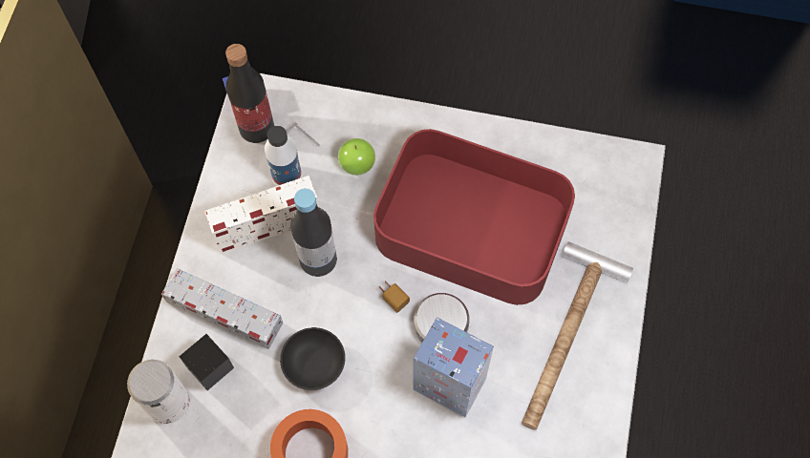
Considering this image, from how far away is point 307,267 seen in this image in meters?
1.67

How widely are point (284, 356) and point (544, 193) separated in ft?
1.64

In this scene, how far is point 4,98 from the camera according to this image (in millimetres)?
1669

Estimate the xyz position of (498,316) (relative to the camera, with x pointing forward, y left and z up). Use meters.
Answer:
(1.667, -0.145, -0.136)

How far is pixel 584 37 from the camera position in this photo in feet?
8.51

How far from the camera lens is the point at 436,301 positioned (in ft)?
5.38

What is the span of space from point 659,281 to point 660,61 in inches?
22.27

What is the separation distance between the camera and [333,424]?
1.55 metres

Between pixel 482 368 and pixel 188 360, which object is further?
pixel 188 360

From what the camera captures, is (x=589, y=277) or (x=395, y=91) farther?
(x=395, y=91)

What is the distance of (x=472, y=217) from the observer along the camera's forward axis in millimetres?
1731

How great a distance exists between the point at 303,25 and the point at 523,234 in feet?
3.67

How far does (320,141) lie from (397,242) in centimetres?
26.9

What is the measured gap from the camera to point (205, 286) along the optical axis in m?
1.65

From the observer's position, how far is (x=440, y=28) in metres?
2.61

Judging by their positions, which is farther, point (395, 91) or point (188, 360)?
point (395, 91)

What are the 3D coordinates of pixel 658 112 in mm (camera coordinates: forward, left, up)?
(2510, -596, 275)
